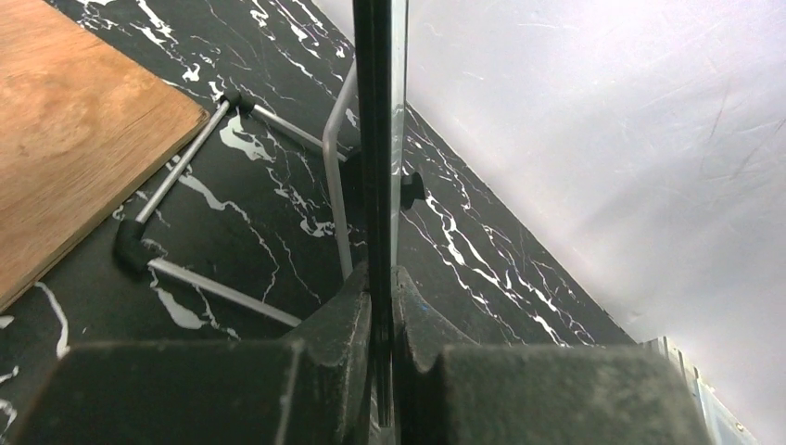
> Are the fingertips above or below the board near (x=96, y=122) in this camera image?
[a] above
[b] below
b
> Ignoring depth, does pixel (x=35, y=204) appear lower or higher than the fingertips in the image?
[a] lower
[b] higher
b
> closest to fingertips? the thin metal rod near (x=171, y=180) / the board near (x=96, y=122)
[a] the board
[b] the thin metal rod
b
